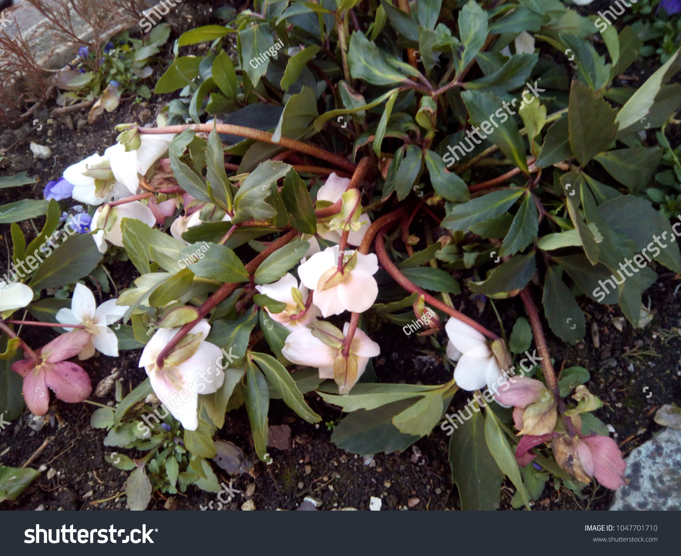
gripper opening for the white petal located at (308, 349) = 24 millimetres
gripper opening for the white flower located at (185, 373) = 69 millimetres
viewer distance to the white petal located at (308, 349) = 459 millimetres
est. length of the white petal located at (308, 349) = 37 millimetres
